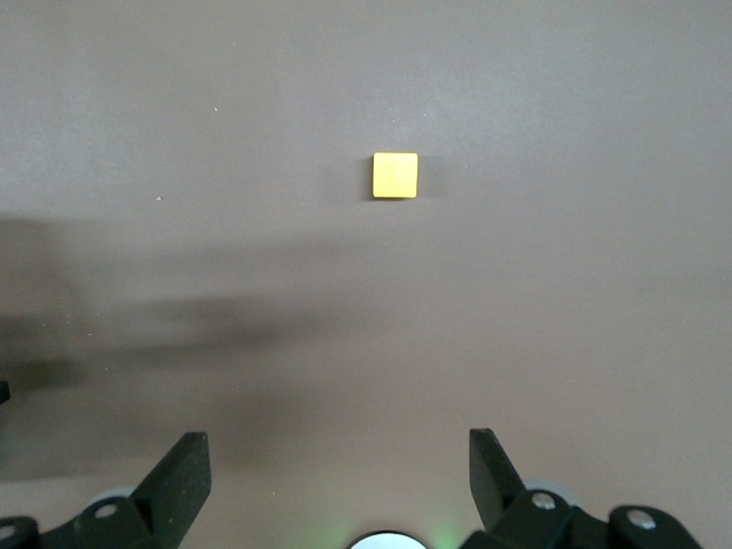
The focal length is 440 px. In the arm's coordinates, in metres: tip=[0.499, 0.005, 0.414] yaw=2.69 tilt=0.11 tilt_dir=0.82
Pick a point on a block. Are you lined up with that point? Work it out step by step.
Block: pixel (395, 175)
Where the gripper would land: (367, 251)
Error right in the image ≈ 0.033 m
Error up in the image ≈ 0.096 m
Image right, in the arm's axes = (cos(yaw), sin(yaw)) = (cos(2.69), sin(2.69)) = (-0.900, 0.436)
Image up, in the arm's axes = (-sin(yaw), cos(yaw)) = (-0.436, -0.900)
Move = error right * image right + error up * image up = 0.033 * (-0.900, 0.436) + 0.096 * (-0.436, -0.900) = (-0.072, -0.072) m
New position = tip + move = (0.499, 0.005) + (-0.072, -0.072) = (0.427, -0.067) m
Length of the move = sqrt((-0.072)^2 + (-0.072)^2) = 0.102 m
Lined up (within 0.02 m)? 0.102 >= 0.02, so no
